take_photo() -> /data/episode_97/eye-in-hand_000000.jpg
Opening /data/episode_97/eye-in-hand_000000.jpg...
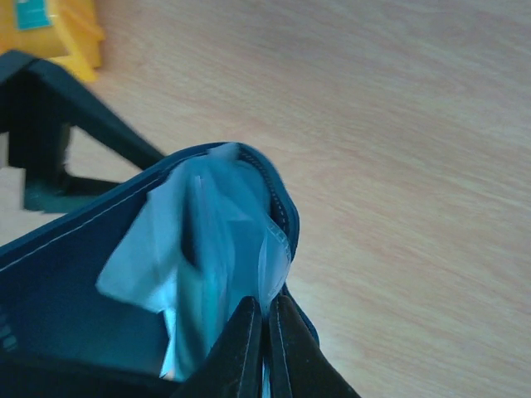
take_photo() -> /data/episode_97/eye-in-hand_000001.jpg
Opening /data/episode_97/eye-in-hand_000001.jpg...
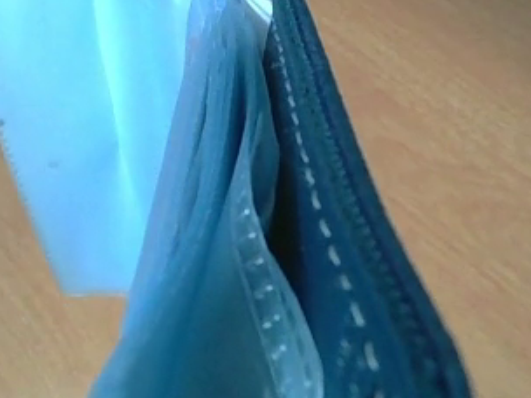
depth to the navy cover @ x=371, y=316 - 0.065 metres
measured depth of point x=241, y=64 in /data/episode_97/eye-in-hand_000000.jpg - 0.341 metres
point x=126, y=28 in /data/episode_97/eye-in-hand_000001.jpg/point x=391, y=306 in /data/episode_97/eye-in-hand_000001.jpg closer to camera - point x=391, y=306 in /data/episode_97/eye-in-hand_000001.jpg
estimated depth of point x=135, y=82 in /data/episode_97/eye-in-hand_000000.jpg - 0.354 metres
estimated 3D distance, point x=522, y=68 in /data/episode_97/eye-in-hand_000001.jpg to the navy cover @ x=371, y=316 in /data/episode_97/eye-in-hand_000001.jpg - 0.389 metres
